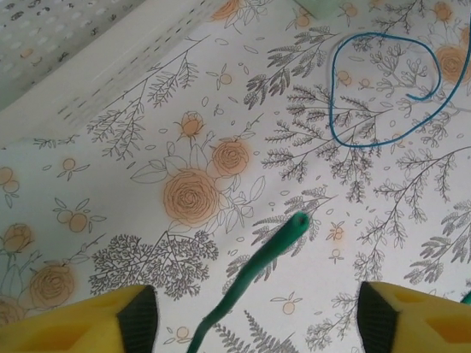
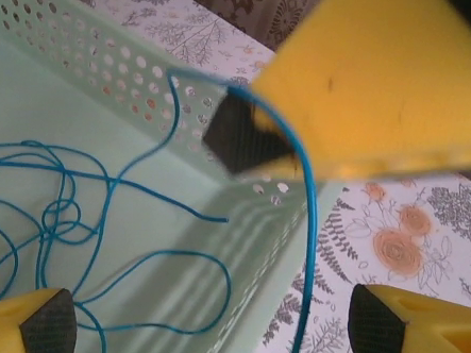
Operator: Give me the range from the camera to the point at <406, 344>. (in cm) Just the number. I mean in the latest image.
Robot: 7.3
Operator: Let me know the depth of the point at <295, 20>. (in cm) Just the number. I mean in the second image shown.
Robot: 49.0
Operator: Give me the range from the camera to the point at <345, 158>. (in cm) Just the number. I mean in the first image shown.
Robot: 25.9
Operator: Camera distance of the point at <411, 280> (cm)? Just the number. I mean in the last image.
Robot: 32.5
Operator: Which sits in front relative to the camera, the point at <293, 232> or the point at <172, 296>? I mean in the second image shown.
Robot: point at <293, 232>
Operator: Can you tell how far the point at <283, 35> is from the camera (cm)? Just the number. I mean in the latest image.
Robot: 51.1
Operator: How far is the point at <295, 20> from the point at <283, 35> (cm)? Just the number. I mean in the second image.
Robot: 2.6
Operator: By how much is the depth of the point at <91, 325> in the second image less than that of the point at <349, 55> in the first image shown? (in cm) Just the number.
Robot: 4.0
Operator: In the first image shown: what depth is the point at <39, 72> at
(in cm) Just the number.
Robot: 24.8
